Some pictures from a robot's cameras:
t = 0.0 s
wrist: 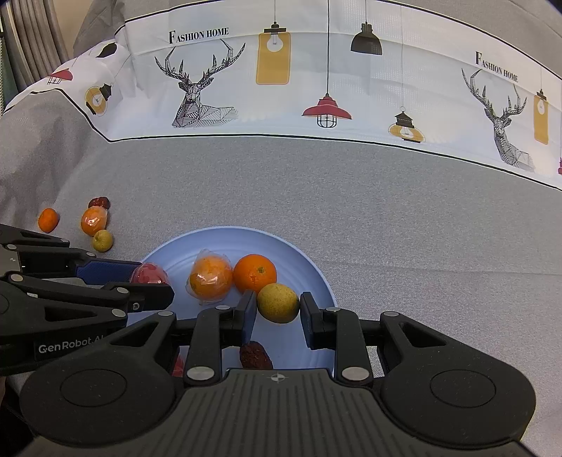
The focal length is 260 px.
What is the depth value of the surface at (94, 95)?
36 centimeters
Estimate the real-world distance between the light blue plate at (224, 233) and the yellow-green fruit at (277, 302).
13 centimeters
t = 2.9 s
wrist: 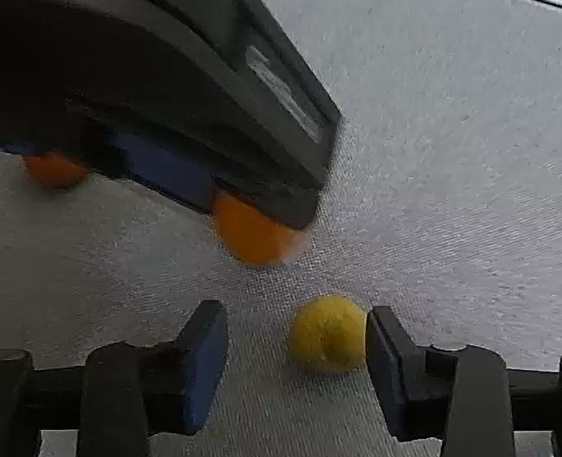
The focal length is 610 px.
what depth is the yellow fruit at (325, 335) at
20 centimeters
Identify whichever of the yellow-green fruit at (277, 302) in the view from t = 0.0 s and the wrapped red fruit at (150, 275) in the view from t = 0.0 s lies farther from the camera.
the wrapped red fruit
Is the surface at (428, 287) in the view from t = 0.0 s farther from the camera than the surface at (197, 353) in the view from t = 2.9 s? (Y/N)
Y
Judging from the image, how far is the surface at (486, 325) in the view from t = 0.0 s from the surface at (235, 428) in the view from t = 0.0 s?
27 centimeters
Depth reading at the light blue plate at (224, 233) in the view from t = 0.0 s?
25 centimeters
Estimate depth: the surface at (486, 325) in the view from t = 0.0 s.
20 centimeters
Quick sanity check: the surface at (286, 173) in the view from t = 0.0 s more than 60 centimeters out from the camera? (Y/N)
N
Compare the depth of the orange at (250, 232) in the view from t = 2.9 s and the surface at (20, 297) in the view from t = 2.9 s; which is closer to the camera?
the orange at (250, 232) in the view from t = 2.9 s
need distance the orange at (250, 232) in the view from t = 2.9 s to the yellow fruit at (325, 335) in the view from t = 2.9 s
4 centimeters
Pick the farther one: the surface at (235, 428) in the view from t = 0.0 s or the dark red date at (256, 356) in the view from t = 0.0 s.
the dark red date at (256, 356) in the view from t = 0.0 s
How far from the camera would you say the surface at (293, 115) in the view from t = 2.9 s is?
12 centimeters
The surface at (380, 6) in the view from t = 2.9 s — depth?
32 centimeters
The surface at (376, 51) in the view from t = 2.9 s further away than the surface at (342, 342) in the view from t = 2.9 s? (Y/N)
Y
